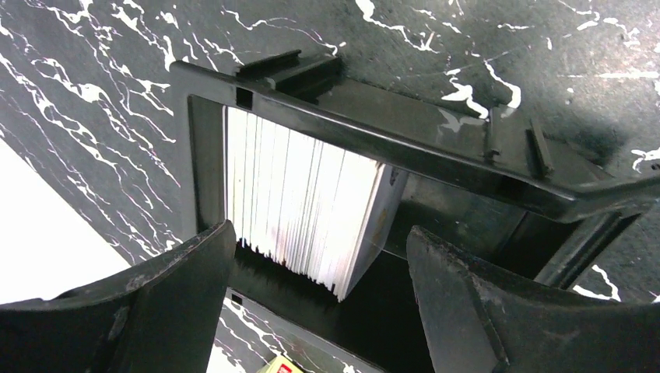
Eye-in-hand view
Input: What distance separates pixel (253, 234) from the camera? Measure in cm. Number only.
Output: 18.1
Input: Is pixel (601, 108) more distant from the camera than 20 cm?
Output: No.
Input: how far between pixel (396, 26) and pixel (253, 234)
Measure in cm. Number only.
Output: 12.6
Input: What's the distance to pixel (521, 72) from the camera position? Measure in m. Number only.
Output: 0.145
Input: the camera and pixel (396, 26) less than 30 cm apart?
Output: Yes.
